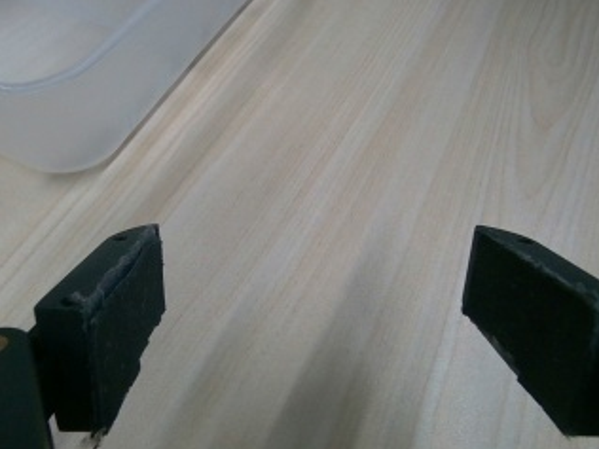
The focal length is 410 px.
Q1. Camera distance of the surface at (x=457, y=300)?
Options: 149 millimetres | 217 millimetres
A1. 149 millimetres

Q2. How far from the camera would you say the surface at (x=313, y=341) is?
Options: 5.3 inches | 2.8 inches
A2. 5.3 inches

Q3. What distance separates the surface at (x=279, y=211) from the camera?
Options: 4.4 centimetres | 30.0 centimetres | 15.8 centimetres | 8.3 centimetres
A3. 15.8 centimetres

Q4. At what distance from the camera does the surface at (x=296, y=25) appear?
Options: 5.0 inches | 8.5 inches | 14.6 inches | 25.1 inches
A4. 8.5 inches

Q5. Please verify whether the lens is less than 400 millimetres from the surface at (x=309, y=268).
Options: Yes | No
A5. Yes

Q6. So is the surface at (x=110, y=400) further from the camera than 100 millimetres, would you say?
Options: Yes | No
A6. No

